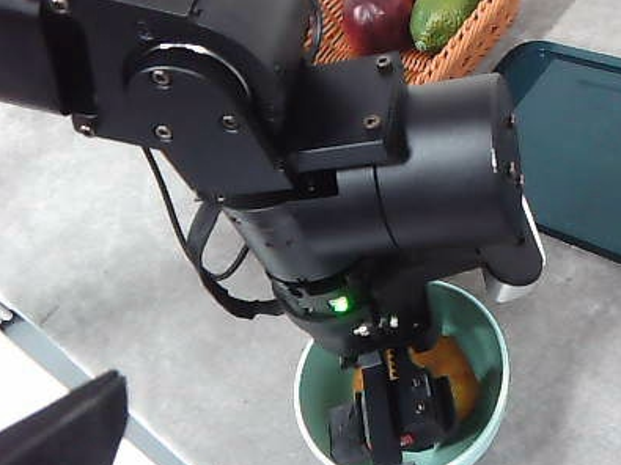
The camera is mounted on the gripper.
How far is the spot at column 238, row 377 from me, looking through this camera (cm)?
It's 48.4 centimetres away.

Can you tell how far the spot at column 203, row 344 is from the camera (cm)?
About 51.2 centimetres from the camera.

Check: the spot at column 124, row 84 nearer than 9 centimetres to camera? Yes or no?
No.

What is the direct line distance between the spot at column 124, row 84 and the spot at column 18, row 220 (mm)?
507 millimetres

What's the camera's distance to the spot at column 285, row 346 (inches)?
Roughly 19.1 inches from the viewpoint.

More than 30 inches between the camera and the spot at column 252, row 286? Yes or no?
No.

